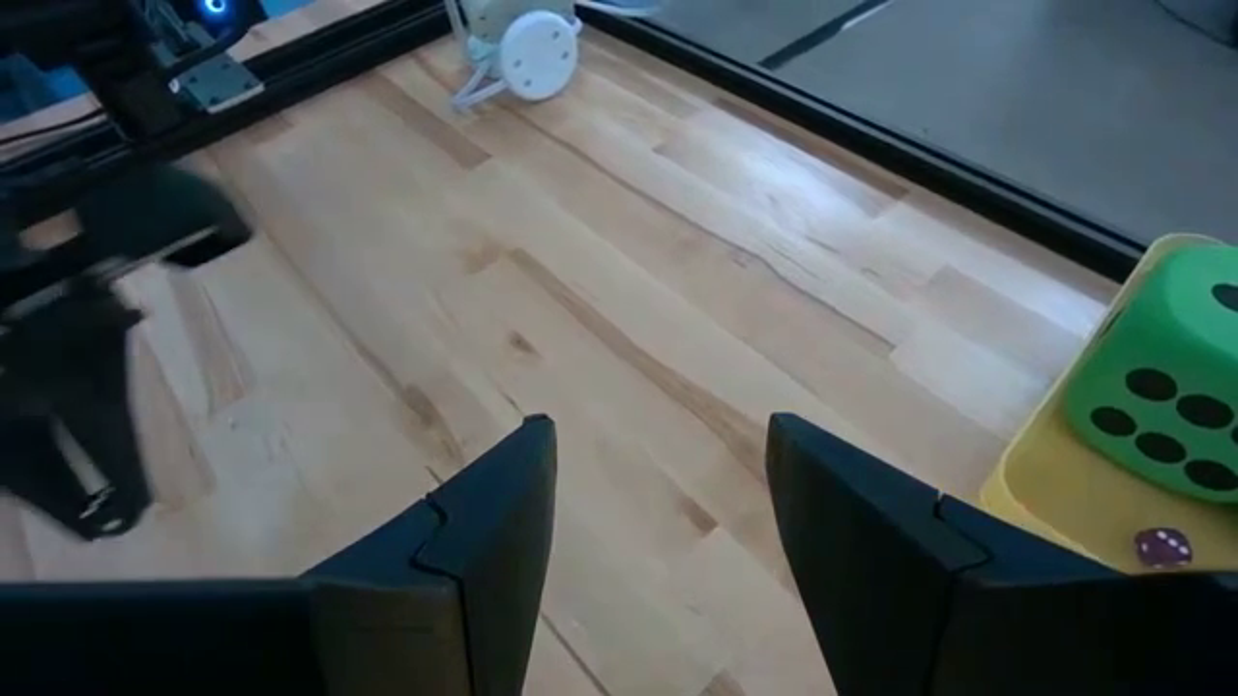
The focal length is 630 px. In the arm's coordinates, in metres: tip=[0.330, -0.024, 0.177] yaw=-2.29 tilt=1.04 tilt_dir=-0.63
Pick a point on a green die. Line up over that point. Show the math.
Green die: at (1161, 377)
Where the gripper would land: (708, 678)
Gap right in the image ≈ 0.192 m
Gap up in the image ≈ 0.095 m
Image right, in the arm's axes = (cos(yaw), sin(yaw)) = (cos(-2.29), sin(-2.29)) = (-0.659, -0.752)
Image up, in the arm's axes = (-sin(yaw), cos(yaw)) = (0.752, -0.659)
Move = gap right × image right + gap up × image up = 0.192 × (-0.659, -0.752) + 0.095 × (0.752, -0.659) = (-0.055, -0.207) m
New position = tip + move = (0.330, -0.024) + (-0.055, -0.207) = (0.275, -0.231) m
Distance to move = √((-0.055)² + (-0.207)²) = 0.214 m
Lined up before moving (within 0.02 m)? 0.214 ≥ 0.02, so no
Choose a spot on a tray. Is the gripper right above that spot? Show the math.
Tray: at (1057, 492)
Where the gripper would land: (708, 678)
Gap right in the image ≈ 0.167 m
Gap up in the image ≈ 0.075 m
Image right, in the arm's axes = (cos(yaw), sin(yaw)) = (cos(-2.29), sin(-2.29)) = (-0.659, -0.752)
Image up, in the arm's axes = (-sin(yaw), cos(yaw)) = (0.752, -0.659)
Move = gap right × image right + gap up × image up = 0.167 × (-0.659, -0.752) + 0.075 × (0.752, -0.659) = (-0.054, -0.175) m
New position = tip + move = (0.330, -0.024) + (-0.054, -0.175) = (0.276, -0.199) m
Distance to move = √((-0.054)² + (-0.175)²) = 0.183 m
Lined up (within 0.02 m)? 0.183 ≥ 0.02, so no
